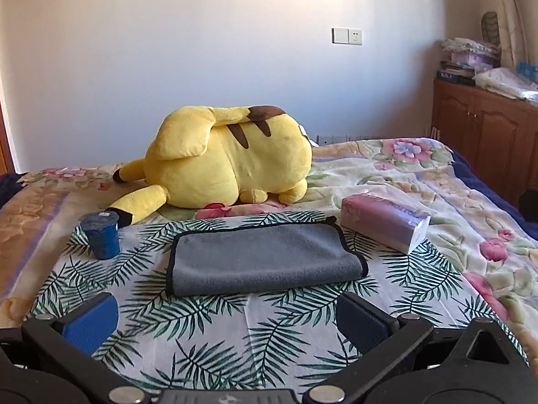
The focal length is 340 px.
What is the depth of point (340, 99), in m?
1.677
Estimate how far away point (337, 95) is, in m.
1.667
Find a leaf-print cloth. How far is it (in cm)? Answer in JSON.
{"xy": [208, 339], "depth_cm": 39.2}
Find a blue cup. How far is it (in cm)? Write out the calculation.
Location: (101, 236)
Edge pixels: (97, 212), (104, 259)
Span in the image = sqrt((104 - 97)^2 + (259 - 212)^2) = 48 px
Real span: about 8.1 cm
Depth = focal length * real span / span in the image = 340 * 8.1 / 48 = 57.4 cm
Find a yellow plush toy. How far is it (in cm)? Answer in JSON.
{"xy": [226, 161], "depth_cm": 73.3}
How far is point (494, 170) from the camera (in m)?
1.241
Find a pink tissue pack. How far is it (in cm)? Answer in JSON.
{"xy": [386, 223], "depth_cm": 53.9}
